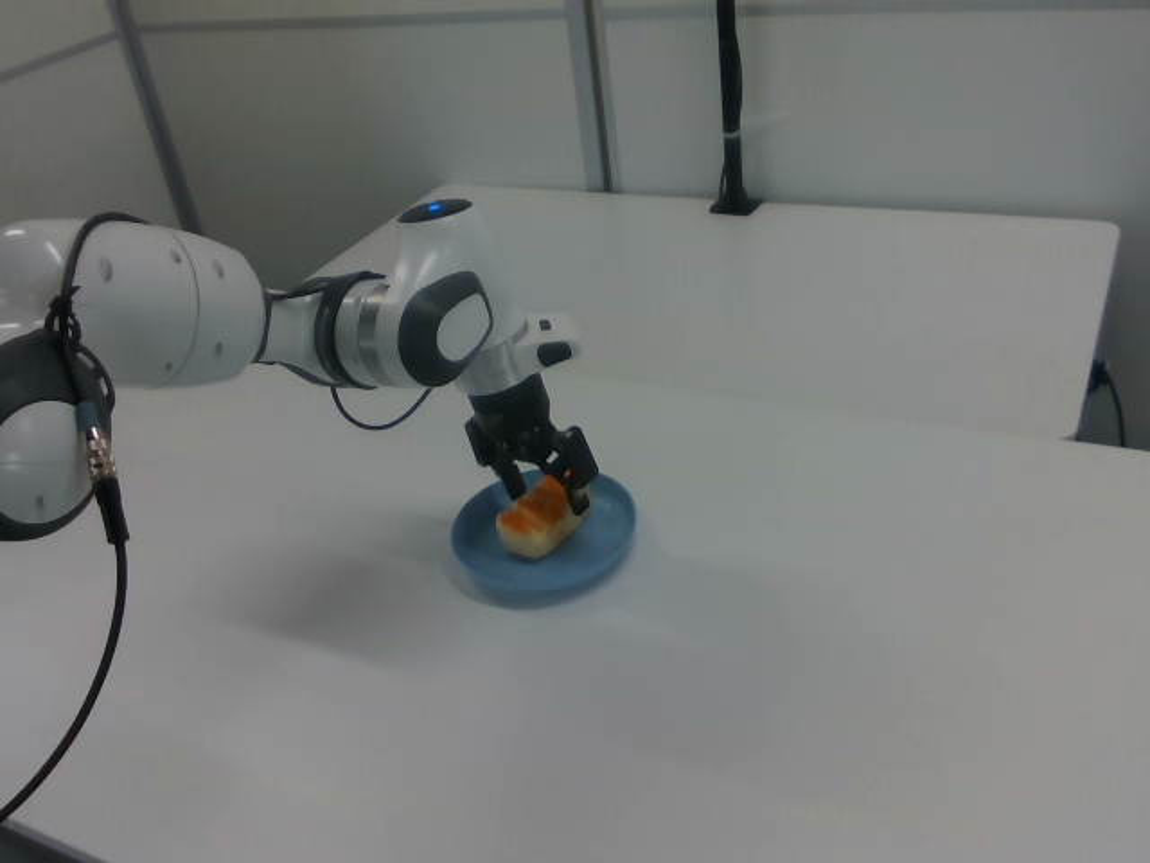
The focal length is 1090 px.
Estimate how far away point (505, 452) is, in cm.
110.9
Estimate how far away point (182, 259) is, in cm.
70.8
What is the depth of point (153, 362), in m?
0.701
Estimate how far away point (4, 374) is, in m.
0.578
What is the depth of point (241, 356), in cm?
75.1
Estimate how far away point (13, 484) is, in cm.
57.1
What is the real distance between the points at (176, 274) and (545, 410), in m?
0.444
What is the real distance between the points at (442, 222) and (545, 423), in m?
0.234
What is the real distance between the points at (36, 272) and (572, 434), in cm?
53.6
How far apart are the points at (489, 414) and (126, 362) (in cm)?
41.9
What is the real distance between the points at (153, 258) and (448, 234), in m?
0.303
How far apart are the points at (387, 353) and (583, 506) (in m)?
0.296
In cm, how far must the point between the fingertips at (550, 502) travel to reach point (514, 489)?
4.4
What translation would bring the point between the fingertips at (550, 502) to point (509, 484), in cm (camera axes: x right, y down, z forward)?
-4.4, -1.9, 0.7
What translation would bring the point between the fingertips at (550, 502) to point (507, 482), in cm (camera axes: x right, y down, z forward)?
-4.6, -2.1, 0.5
